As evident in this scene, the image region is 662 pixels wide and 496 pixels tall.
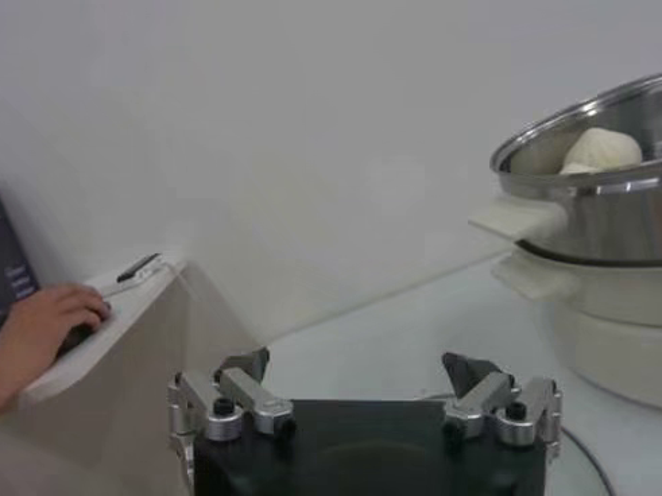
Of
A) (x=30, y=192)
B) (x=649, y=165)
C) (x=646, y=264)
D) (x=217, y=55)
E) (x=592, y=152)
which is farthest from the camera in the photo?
(x=30, y=192)

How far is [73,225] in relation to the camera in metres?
0.75

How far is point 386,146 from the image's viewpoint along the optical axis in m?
0.68

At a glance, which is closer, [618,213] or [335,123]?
[618,213]

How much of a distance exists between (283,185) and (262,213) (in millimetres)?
60

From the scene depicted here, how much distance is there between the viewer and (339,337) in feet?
2.29

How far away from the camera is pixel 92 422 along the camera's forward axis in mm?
872

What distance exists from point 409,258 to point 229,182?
0.32 m

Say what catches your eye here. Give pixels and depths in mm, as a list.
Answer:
- baozi (603, 148): 443 mm

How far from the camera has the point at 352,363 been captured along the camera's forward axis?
2.044 ft

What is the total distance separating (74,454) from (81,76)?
728 millimetres

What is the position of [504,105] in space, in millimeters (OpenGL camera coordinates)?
(259, 211, -653)

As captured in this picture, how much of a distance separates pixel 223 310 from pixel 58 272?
29.1cm

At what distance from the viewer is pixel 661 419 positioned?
357 mm

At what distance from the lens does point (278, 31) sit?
63.9cm

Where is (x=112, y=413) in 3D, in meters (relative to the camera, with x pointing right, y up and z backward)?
(-0.424, -0.321, -0.863)

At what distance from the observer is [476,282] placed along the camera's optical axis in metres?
0.68

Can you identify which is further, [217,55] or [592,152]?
[217,55]
